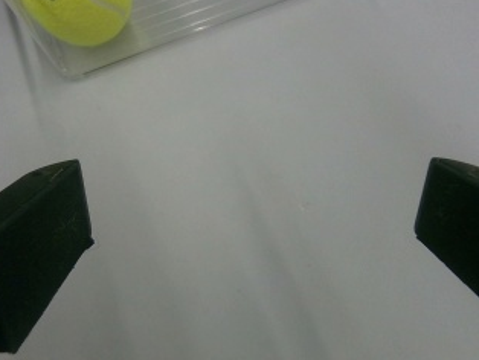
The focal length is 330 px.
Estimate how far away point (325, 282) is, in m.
0.187
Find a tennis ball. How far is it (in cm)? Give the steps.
Location: (84, 19)
Edge pixels: (34, 19), (127, 19)
Apparent span = 127 - 34 = 93 px
Physical span ≈ 5.5 cm
Depth = focal length × physical span / apparent span = 330 × 5.5 / 93 = 19.5 cm
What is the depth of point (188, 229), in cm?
19.7
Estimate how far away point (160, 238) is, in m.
0.195
